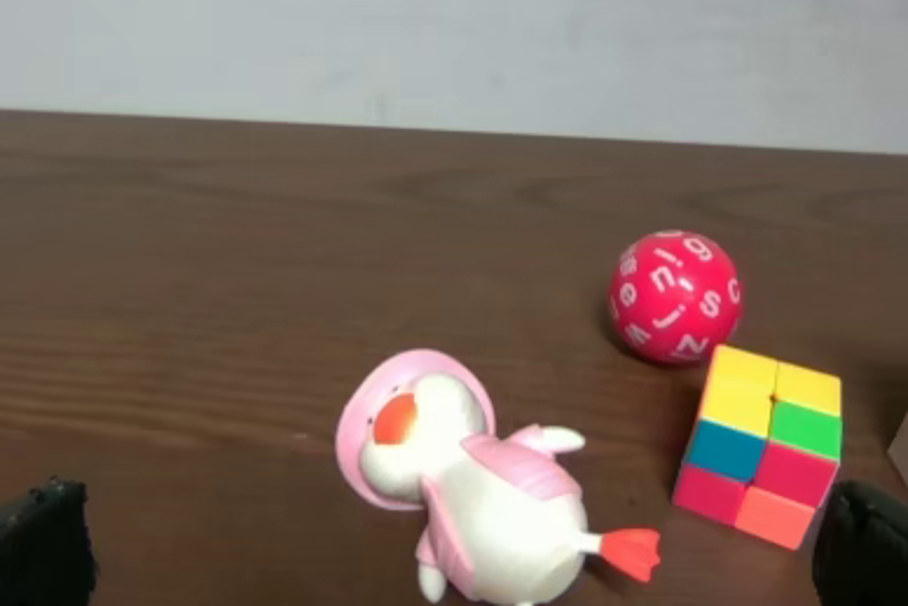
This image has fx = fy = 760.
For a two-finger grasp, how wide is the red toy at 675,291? 0.058 metres
